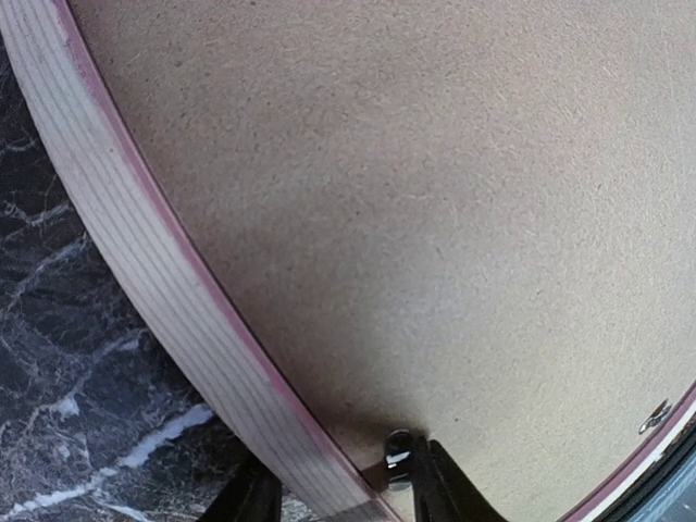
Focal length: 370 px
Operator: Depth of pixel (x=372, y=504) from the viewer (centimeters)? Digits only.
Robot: 8.7
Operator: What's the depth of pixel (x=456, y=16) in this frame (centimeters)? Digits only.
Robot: 7.1
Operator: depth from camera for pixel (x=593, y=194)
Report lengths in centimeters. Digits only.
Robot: 8.8
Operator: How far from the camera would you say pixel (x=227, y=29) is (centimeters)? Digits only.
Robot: 6.4
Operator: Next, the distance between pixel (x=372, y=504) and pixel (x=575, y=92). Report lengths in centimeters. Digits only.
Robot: 12.5
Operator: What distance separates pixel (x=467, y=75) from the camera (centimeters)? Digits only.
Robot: 7.5
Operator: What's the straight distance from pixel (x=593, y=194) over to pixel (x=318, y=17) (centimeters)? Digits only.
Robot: 8.6
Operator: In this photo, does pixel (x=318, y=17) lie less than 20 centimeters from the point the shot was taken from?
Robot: Yes.
